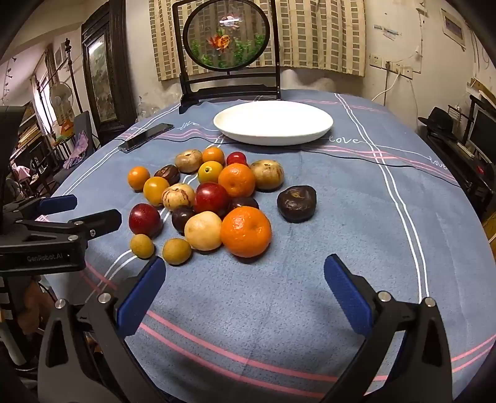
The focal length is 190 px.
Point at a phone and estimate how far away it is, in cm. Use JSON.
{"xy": [140, 139], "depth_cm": 43.1}
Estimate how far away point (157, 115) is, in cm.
57.0
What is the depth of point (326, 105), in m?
0.50
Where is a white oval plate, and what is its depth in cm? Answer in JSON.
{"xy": [260, 122], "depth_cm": 42.0}
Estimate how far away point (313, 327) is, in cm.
11.4
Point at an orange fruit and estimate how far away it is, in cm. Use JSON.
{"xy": [245, 228], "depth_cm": 15.5}
